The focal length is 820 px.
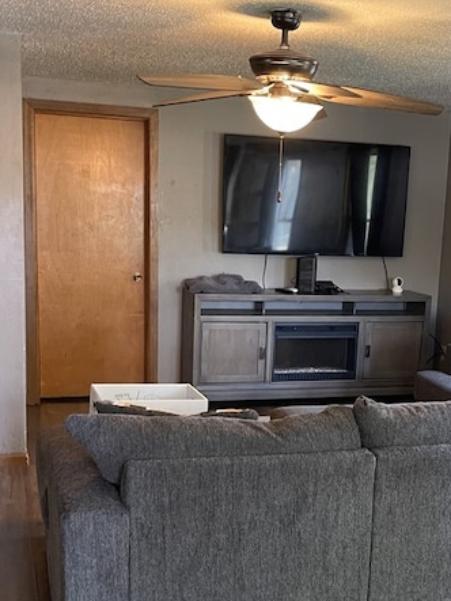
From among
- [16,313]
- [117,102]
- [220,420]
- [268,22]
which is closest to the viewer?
[220,420]

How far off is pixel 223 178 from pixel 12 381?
240cm

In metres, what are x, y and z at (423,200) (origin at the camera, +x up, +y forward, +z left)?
(0.81, 6.63, -1.61)

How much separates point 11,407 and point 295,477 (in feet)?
8.52

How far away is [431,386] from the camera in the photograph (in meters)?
4.79

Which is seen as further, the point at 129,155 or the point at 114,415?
the point at 129,155

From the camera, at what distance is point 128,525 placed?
2.19 meters

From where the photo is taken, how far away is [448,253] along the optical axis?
6580mm

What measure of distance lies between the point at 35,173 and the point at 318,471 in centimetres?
417

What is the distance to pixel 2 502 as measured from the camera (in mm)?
3994

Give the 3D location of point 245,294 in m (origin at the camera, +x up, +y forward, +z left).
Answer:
(0.04, 5.92, -0.15)

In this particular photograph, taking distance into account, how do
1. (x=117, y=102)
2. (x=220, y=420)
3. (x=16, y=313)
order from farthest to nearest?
1. (x=117, y=102)
2. (x=16, y=313)
3. (x=220, y=420)

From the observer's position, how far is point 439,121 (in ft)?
21.6

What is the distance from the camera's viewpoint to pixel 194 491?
222cm

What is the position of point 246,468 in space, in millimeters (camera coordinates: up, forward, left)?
(-465, 2256, -59)

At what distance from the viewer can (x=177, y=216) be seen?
6.14 metres

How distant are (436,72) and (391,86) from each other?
63 centimetres

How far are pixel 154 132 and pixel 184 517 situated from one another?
4.22 meters

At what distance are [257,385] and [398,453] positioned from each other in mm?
3568

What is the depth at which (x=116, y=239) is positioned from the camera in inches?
240

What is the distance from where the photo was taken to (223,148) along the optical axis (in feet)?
20.1

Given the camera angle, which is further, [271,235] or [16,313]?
[271,235]

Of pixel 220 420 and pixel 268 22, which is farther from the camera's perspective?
pixel 268 22
